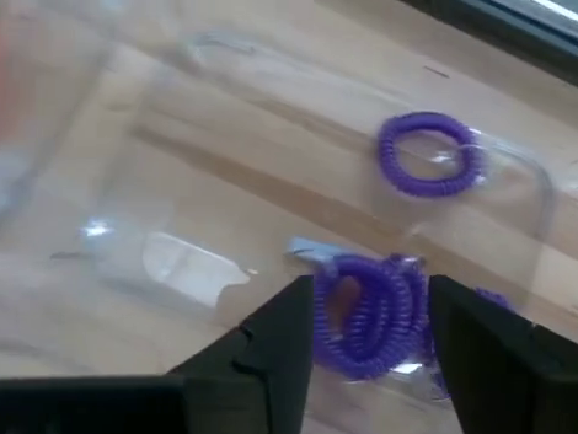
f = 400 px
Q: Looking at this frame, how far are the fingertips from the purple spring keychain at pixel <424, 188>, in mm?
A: 122
